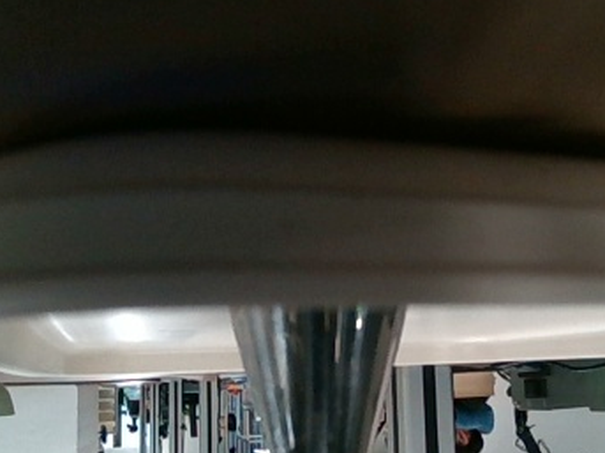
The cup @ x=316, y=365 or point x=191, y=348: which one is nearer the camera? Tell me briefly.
Going with the cup @ x=316, y=365.
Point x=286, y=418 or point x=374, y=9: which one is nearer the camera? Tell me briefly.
Going with point x=374, y=9.
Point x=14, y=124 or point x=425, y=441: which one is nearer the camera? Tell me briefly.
Going with point x=14, y=124.
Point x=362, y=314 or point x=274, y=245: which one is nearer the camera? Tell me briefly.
Going with point x=274, y=245.
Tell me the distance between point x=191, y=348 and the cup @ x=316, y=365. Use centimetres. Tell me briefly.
18.7 centimetres or so.
